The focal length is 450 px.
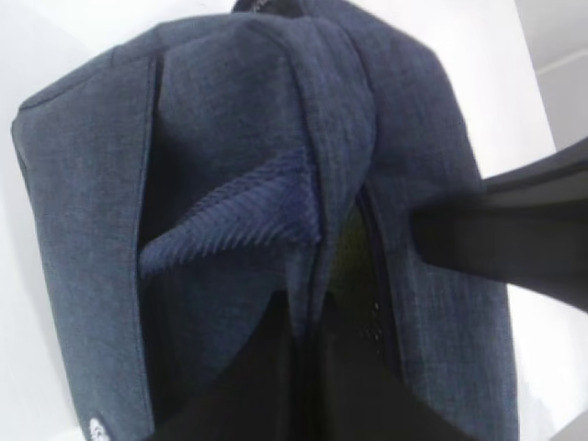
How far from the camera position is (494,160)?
0.568 m

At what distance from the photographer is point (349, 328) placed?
0.314ft

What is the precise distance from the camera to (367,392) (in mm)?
73

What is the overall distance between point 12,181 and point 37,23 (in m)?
0.113

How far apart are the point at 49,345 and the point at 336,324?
9.85 inches

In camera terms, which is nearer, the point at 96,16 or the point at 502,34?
the point at 96,16

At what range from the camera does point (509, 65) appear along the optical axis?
2.059 feet

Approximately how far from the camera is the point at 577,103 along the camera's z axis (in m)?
0.746

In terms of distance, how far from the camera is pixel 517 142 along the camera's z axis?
1.982 ft

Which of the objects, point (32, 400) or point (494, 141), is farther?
point (494, 141)

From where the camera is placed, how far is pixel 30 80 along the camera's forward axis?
30.4 centimetres

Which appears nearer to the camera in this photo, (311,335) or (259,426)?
(259,426)

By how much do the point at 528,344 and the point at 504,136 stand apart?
0.259 meters

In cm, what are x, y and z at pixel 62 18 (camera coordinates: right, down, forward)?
(-16.4, -13.2, 32.2)

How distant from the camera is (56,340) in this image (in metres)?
0.282

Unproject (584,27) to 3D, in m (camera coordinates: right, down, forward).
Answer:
(0.454, -0.279, 0.710)

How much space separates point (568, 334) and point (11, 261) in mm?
632
